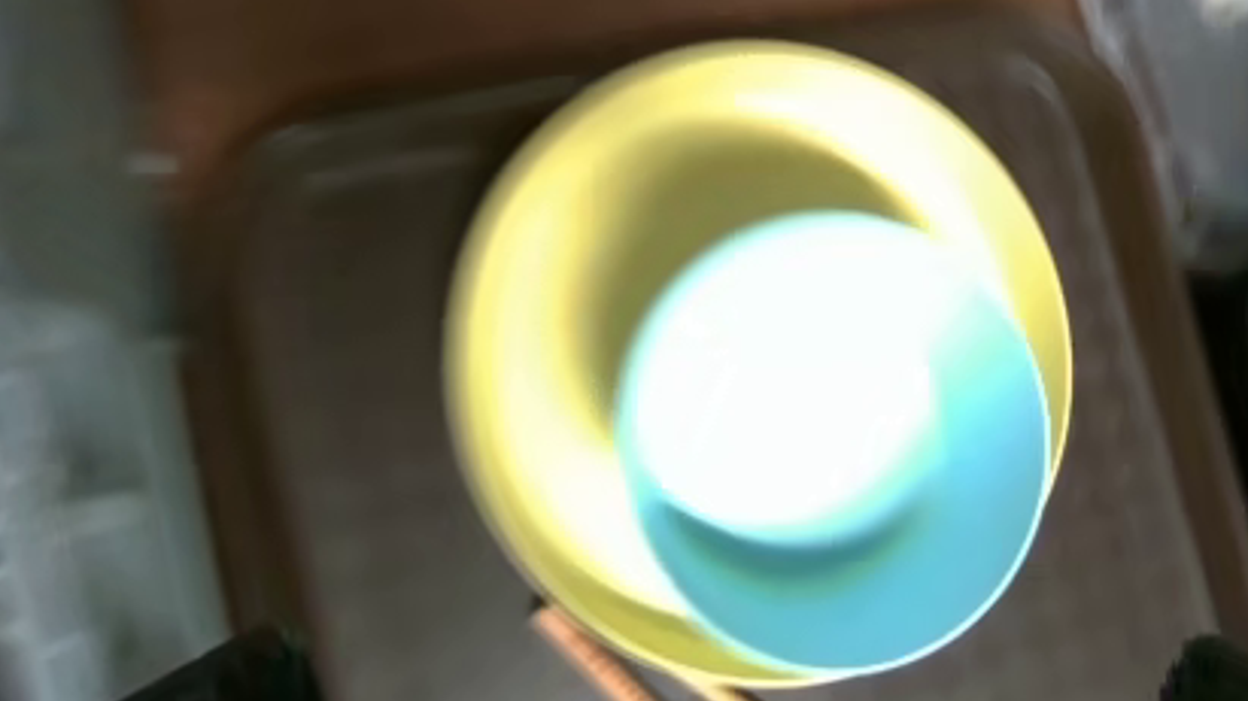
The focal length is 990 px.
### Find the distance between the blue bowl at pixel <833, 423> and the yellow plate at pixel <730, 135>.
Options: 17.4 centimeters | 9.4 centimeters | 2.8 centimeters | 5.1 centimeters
9.4 centimeters

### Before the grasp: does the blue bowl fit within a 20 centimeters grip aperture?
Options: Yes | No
Yes

